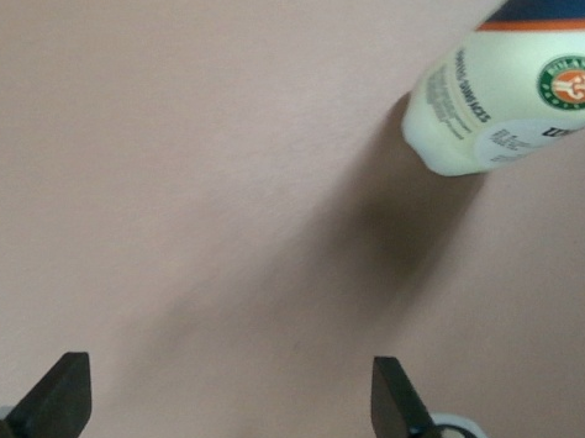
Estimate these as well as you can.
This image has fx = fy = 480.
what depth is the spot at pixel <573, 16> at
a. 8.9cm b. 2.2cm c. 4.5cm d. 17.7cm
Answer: d. 17.7cm
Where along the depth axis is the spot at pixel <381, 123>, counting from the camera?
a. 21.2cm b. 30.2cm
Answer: b. 30.2cm
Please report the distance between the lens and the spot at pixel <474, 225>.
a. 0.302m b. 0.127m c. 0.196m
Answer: a. 0.302m
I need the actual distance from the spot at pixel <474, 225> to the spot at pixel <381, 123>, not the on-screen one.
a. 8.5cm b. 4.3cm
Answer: a. 8.5cm
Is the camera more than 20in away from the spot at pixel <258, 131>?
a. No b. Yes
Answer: a. No
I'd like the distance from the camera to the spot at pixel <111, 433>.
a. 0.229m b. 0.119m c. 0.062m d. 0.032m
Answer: a. 0.229m
